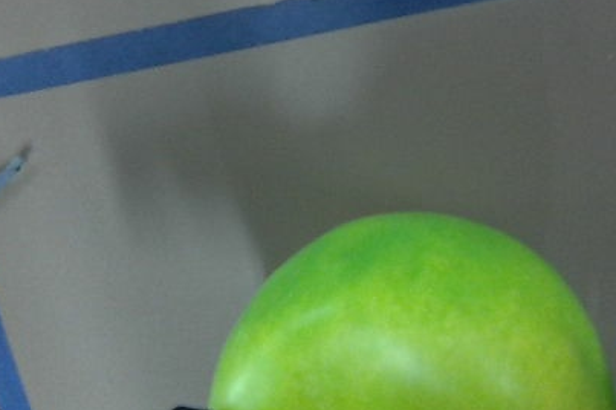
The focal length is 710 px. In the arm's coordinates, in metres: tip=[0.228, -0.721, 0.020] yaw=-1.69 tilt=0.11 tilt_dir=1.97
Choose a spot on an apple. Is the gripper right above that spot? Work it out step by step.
Apple: at (414, 355)
Spot straight below the gripper: (407, 382)
Gap right in the image ≈ 0.002 m
Gap up in the image ≈ 0.016 m
Image right, in the arm's axes = (cos(yaw), sin(yaw)) = (cos(-1.69), sin(-1.69)) = (-0.119, -0.993)
Image up, in the arm's axes = (-sin(yaw), cos(yaw)) = (0.993, -0.119)
Move = gap right · image right + gap up · image up = 0.002 · (-0.119, -0.993) + 0.016 · (0.993, -0.119) = (0.016, -0.004) m
New position = tip + move = (0.228, -0.721) + (0.016, -0.004) = (0.244, -0.725) m
Length of the move = √(0.016² + (-0.004)²) = 0.016 m
Lined up (within 0.02 m)? 0.016 < 0.02, so yes
